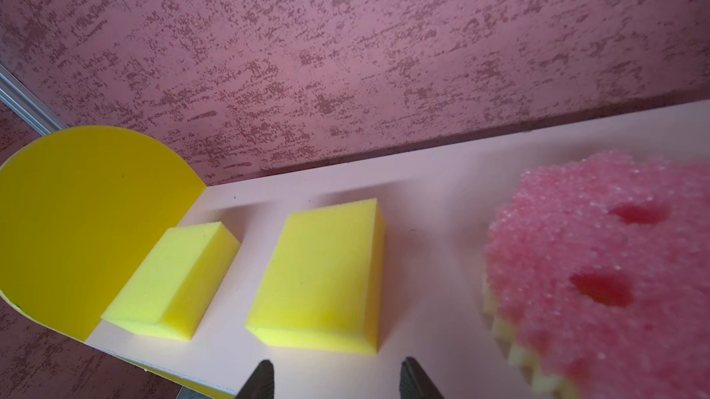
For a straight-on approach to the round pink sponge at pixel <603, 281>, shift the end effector 95 millimeters right and 30 millimeters up.
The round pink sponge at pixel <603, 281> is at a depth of 91 millimeters.
